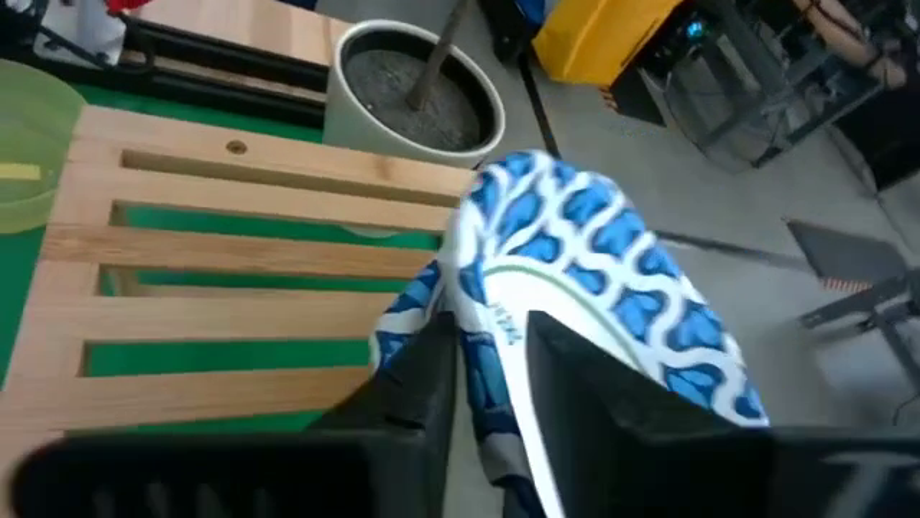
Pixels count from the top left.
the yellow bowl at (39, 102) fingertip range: 15.2 inches.
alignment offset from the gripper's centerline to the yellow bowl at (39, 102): Left 11.8 inches / up 1.7 inches.
